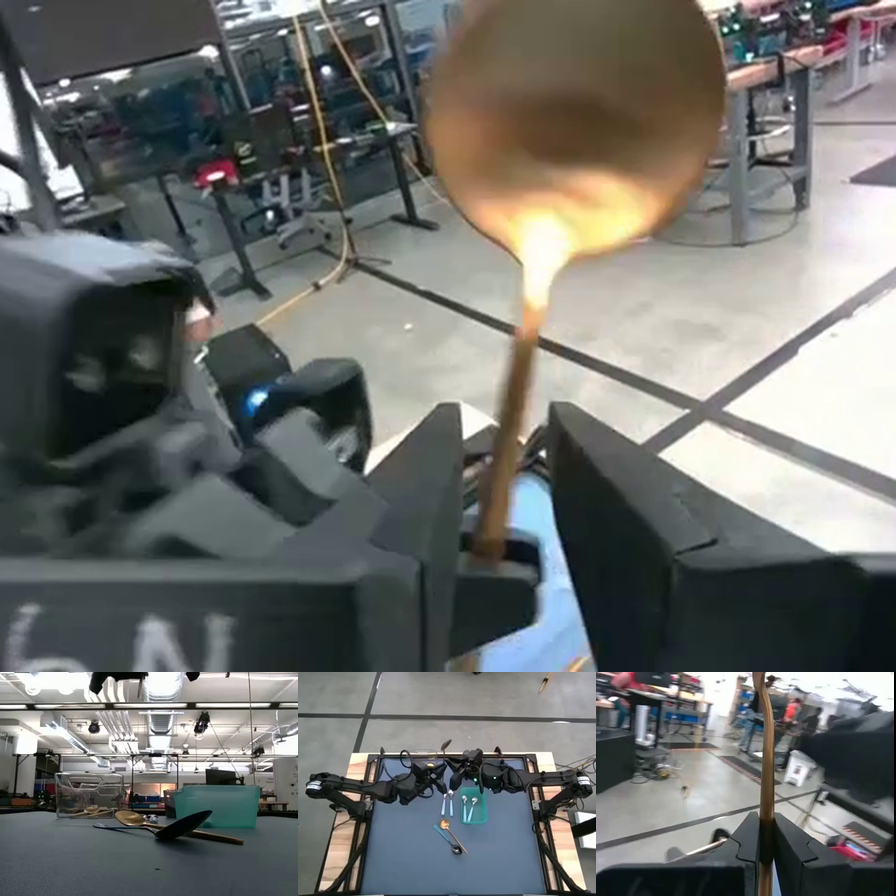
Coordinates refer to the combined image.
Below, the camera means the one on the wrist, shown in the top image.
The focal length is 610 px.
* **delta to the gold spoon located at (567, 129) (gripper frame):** 1.6cm to the right, then 4.9cm up, then 6.3cm forward.
